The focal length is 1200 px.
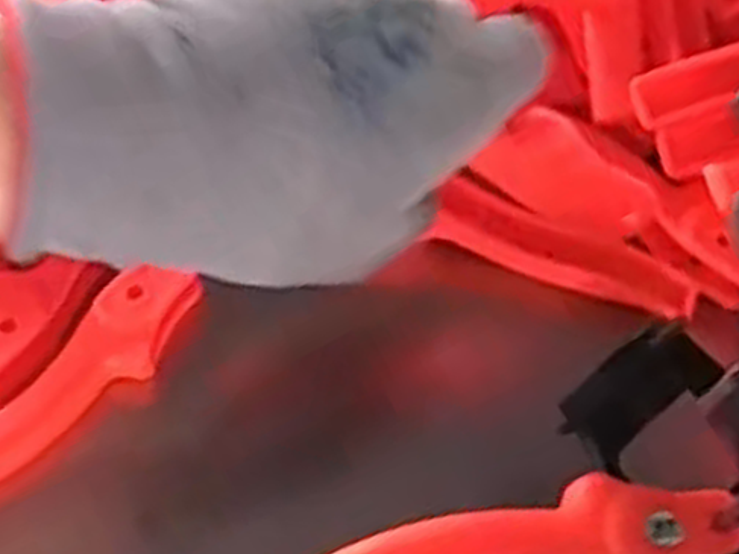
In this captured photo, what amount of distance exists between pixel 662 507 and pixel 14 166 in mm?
185

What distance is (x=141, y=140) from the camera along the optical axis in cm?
25.6

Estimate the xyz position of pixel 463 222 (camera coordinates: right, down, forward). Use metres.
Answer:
(0.031, -0.018, 0.414)

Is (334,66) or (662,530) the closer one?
(334,66)

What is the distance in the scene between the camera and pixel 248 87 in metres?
0.267

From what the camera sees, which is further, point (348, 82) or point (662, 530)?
point (662, 530)

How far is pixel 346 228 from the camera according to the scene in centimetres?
29.0

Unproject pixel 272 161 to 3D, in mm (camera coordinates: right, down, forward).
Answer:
(-22, -25, 269)

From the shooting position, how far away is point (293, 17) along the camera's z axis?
0.907 ft

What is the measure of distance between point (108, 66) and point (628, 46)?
0.227m

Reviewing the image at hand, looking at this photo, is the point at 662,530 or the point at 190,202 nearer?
the point at 190,202

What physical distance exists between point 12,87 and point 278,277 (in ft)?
0.260

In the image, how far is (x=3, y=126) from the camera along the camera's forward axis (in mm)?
238

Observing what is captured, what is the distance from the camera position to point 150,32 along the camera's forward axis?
262mm

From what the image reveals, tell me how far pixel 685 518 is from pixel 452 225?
13.8cm

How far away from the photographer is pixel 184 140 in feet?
0.853

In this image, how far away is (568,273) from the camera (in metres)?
0.416

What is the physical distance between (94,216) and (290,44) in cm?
5.8

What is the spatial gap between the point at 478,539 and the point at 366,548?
0.029 meters

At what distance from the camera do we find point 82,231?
0.256 meters

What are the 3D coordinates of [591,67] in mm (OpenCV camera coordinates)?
(74, -70, 429)
